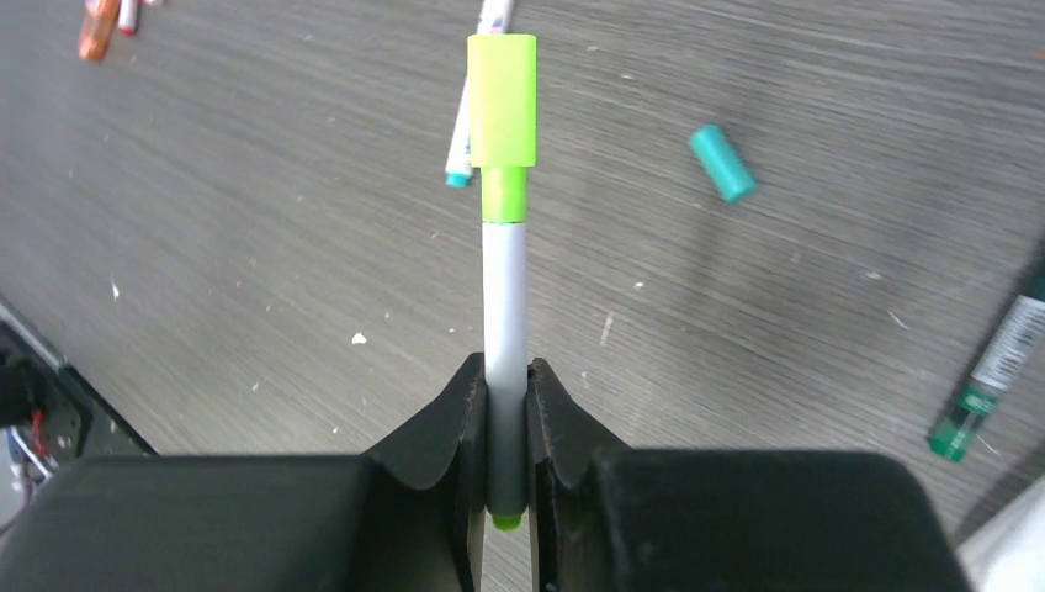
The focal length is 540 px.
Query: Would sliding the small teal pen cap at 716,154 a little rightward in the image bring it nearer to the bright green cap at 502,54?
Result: no
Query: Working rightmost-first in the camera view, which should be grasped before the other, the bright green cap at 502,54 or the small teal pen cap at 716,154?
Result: the small teal pen cap
